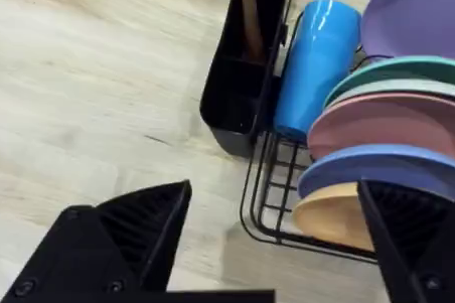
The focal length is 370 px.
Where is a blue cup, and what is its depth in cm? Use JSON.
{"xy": [326, 41], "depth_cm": 39.6}
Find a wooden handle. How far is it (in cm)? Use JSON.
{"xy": [250, 9], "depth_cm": 36.3}
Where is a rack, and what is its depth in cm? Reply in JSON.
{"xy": [279, 162], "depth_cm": 45.2}
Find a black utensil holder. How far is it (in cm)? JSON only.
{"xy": [237, 103], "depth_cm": 45.1}
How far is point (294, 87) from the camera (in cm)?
39.8
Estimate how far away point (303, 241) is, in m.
0.418
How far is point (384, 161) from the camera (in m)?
0.329
